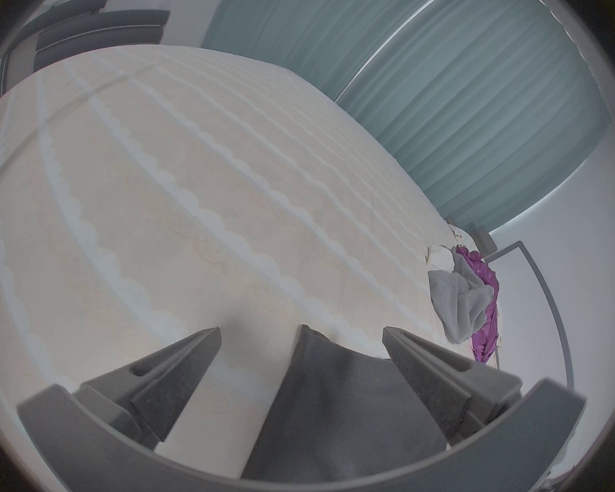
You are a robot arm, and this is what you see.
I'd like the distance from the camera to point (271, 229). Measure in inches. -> 6.2in.
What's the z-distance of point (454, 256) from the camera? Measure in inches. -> 15.8in.
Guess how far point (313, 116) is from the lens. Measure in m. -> 0.419m.
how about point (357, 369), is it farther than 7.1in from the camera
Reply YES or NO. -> NO.
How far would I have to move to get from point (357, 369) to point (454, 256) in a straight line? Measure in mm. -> 462mm.
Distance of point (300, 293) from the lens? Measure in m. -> 0.143m.
